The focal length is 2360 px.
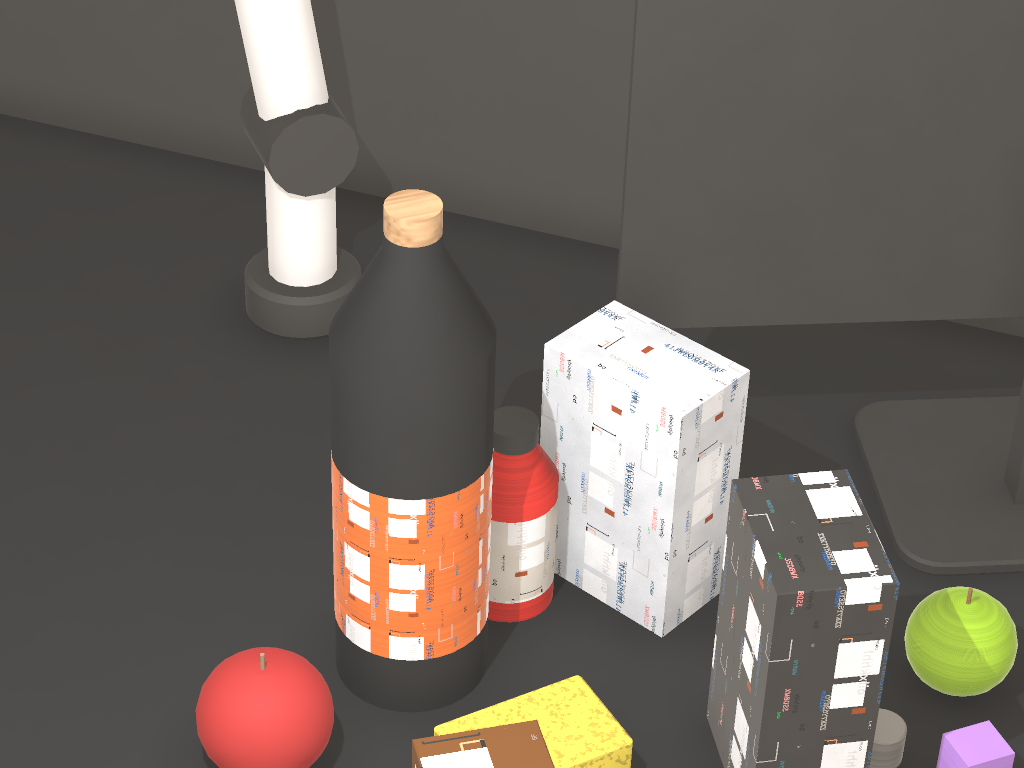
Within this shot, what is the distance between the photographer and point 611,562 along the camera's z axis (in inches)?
54.89

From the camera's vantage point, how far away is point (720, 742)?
1.311 metres

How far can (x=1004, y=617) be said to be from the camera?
4.389 feet

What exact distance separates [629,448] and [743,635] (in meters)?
0.148

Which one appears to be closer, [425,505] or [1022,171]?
[425,505]

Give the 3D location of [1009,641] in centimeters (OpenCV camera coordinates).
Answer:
(28.2, 14.6, 133.4)

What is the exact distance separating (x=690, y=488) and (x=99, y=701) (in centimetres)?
35.7

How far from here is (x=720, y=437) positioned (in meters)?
1.341

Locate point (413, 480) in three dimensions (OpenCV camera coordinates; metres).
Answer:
(-0.052, 0.051, 1.238)

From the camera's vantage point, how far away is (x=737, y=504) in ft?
4.037

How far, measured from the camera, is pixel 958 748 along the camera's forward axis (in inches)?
50.23

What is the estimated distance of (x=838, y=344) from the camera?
1.643 meters

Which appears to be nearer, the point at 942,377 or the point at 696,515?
the point at 696,515

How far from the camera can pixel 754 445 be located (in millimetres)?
1547

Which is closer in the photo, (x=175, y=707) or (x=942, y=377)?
(x=175, y=707)

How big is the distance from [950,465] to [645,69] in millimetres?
374

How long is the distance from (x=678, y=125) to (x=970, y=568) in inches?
13.33

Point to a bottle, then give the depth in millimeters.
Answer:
(412, 469), 1233 millimeters
